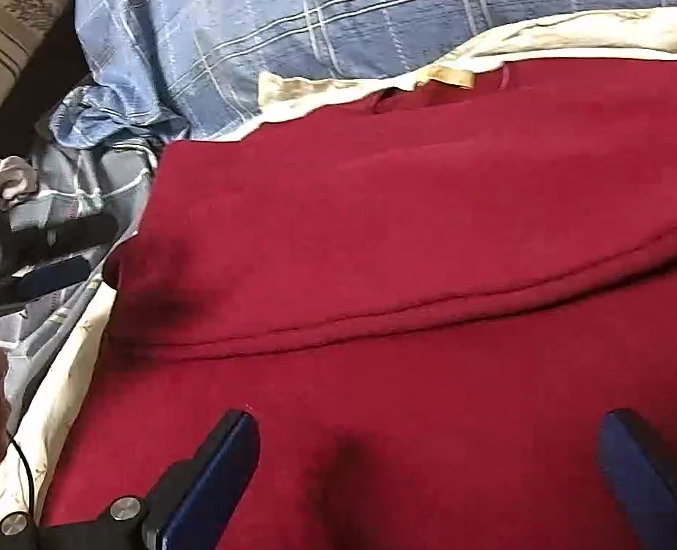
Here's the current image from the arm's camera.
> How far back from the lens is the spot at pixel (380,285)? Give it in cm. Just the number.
16.2
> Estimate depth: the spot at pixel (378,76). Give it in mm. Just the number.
378
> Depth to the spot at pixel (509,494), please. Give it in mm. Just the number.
98
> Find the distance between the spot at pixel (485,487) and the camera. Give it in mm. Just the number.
103
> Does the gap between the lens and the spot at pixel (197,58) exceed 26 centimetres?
yes
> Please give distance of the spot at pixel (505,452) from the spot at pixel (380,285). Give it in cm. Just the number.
7.6
